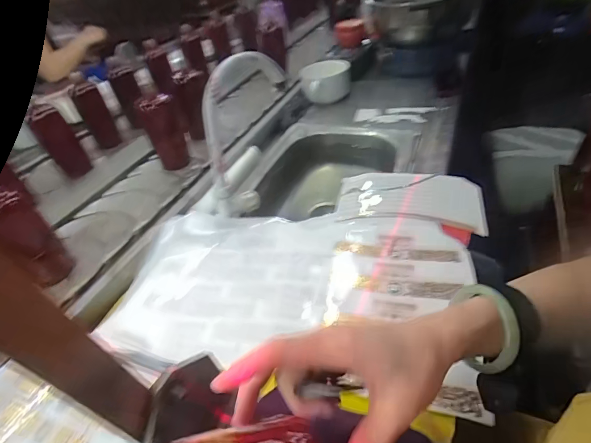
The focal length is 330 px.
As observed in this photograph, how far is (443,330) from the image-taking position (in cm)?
25.6

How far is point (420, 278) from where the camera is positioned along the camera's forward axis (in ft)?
1.584

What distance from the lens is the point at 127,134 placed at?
1000 millimetres

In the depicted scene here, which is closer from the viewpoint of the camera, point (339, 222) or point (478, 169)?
point (339, 222)

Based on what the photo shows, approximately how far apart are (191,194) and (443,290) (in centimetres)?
49.5

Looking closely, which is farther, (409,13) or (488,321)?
(409,13)

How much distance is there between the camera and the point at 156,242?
62.2 cm

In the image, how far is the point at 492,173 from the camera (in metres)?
1.137

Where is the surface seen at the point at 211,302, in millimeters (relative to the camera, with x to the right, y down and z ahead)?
(-130, 125, 512)

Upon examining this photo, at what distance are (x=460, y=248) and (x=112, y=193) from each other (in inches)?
28.10

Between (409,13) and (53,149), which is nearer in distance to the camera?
(53,149)

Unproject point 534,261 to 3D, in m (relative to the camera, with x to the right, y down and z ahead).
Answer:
(0.791, 0.131, 1.098)

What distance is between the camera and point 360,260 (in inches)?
20.51

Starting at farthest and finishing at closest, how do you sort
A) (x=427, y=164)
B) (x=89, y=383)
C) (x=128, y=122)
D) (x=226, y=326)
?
1. (x=128, y=122)
2. (x=427, y=164)
3. (x=226, y=326)
4. (x=89, y=383)

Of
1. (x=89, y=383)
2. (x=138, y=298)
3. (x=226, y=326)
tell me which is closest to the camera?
(x=89, y=383)

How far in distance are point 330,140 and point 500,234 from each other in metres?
0.682

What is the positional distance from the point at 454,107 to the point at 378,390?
87.6 centimetres

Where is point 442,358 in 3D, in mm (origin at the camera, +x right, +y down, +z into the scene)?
(105, 97, 236)

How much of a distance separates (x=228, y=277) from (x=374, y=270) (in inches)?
9.21

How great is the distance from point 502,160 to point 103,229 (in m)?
1.238

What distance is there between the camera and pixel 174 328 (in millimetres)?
488

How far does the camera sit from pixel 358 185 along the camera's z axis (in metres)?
0.688

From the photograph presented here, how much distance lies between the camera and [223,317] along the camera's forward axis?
48.7 cm
